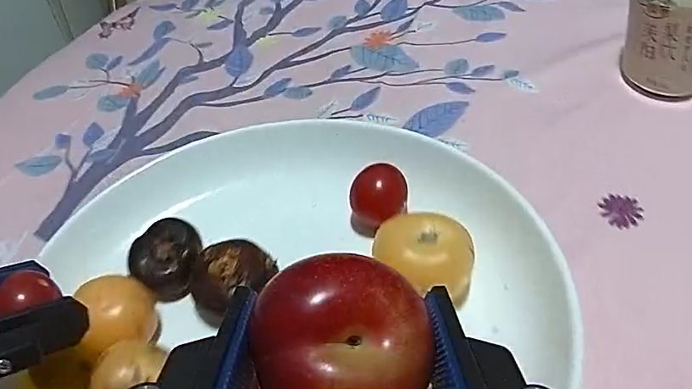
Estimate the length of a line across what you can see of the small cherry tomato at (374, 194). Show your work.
Physical size ≈ 3.0 cm
Endpoints: (351, 210), (404, 176)
Apparent size = sqrt((404 - 351)^2 + (210 - 176)^2) = 63 px
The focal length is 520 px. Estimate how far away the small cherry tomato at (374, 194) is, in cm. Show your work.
Distance = focal length * physical size / apparent size = 520 * 3.0 / 63 = 24.8 cm
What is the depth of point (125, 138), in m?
0.382
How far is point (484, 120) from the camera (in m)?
0.335
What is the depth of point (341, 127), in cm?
29.0
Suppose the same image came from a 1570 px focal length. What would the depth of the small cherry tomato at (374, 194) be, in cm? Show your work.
Distance = focal length * physical size / apparent size = 1570 * 3.0 / 63 = 74.8 cm
